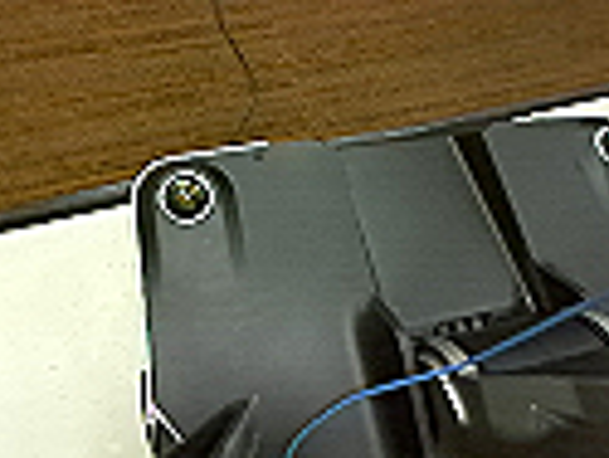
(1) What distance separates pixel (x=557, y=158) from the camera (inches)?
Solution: approximately 21.6 inches
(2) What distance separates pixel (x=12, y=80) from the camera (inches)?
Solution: approximately 28.7 inches
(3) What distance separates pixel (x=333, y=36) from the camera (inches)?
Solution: approximately 33.5 inches
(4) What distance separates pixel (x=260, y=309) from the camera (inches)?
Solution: approximately 16.7 inches
